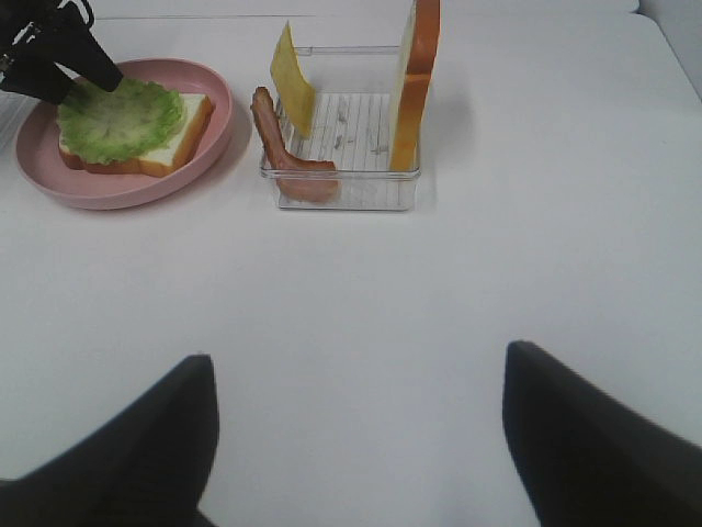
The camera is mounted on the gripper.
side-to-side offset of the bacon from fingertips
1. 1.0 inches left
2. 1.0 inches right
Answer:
1
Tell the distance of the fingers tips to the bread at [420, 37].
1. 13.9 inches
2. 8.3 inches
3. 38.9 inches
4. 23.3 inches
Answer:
1
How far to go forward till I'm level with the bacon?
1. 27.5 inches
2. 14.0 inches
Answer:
2
